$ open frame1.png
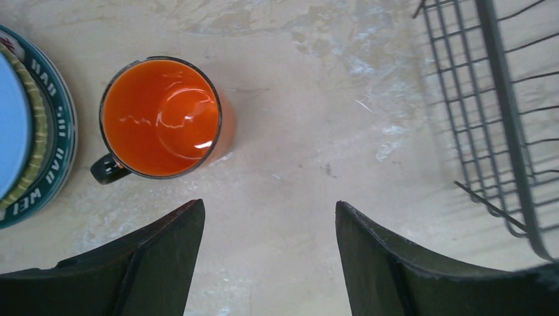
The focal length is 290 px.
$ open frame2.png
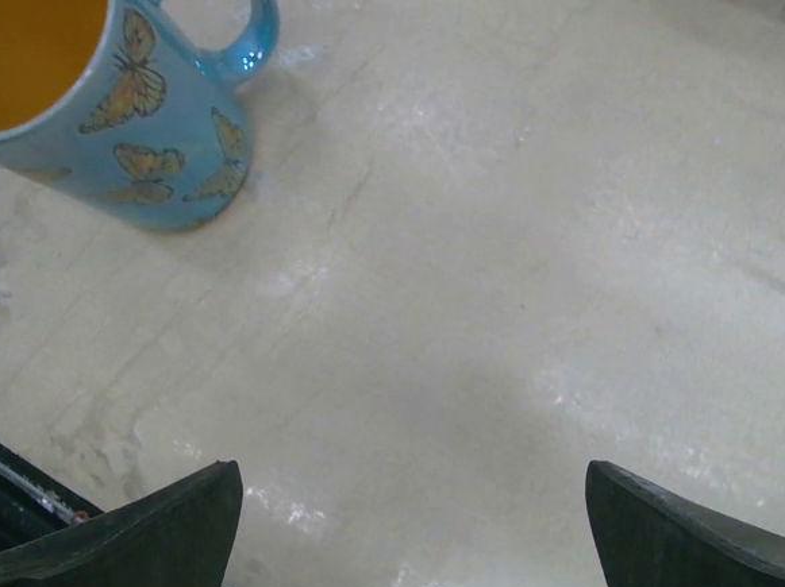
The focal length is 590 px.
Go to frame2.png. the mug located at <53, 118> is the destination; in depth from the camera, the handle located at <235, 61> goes closer
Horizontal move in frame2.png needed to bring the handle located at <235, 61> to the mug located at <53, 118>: left.
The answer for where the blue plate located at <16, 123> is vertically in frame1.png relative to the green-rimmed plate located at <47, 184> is up.
